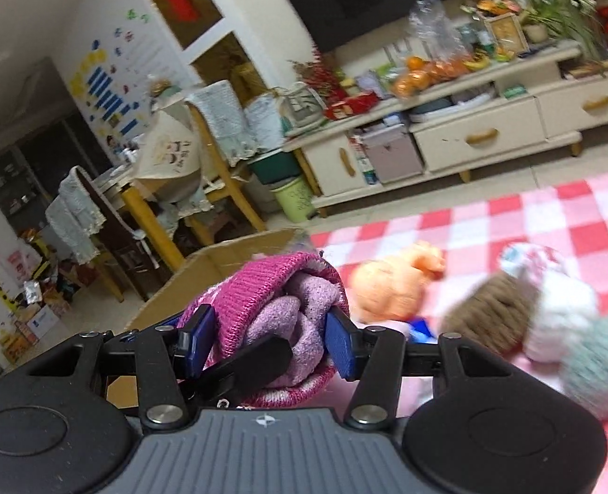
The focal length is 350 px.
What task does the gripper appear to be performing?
Picking up a rolled knitted item
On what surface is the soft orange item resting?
The soft orange item is resting on a checked cloth.
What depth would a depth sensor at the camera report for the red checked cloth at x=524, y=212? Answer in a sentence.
The estimated depth of the red checked cloth at x=524, y=212 from the camera is 35.2 centimeters.
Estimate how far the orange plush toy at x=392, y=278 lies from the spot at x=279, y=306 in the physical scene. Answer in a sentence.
The orange plush toy at x=392, y=278 lies at a distance from the spot at x=279, y=306 of about 21.0 centimeters.
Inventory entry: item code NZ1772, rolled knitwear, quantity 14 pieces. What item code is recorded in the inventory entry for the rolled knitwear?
The recorded item code is NZ1772.
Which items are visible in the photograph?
Gripper, rolled knitted items, cardboard box, checked cloth, chairs, cabinet, fruit, green bin
